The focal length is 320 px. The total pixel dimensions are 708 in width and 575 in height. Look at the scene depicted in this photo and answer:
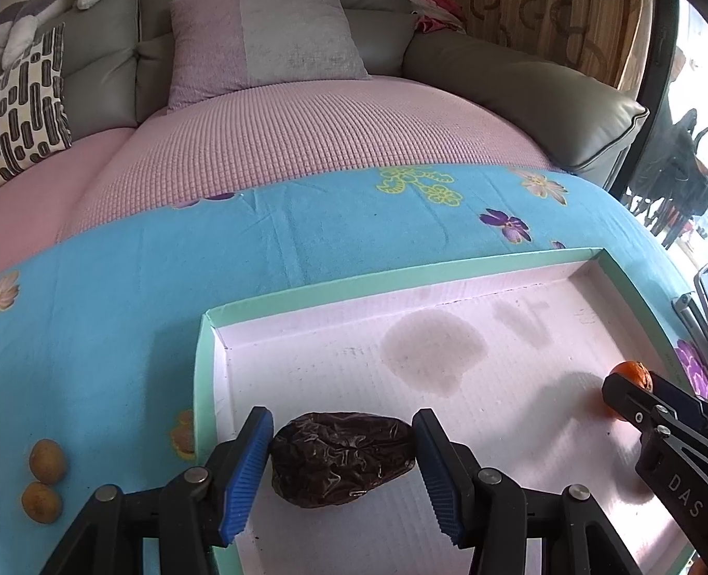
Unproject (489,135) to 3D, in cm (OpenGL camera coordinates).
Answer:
(20.4, 23.4, -41.2)

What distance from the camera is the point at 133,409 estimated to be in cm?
13.0

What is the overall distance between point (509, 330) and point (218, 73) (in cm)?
63.5

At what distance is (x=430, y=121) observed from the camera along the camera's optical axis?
0.405m

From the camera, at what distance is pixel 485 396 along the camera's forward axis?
0.148 metres

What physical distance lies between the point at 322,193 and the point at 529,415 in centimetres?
22.3

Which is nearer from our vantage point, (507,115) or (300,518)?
(300,518)

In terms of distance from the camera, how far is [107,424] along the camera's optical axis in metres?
0.121

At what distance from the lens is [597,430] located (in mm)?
133

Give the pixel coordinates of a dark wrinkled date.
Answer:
[341,463]

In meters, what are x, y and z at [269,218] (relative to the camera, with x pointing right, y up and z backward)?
(-0.064, 0.054, -0.234)

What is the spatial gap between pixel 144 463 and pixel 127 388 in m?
0.045

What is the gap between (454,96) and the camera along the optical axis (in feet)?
1.771

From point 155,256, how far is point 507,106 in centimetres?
63.0

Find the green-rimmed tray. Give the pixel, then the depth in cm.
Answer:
(385, 278), 16.2 cm

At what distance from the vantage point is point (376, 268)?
0.668ft

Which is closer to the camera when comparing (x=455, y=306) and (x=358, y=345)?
(x=358, y=345)

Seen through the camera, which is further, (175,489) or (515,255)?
(515,255)

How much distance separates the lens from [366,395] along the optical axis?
0.145m
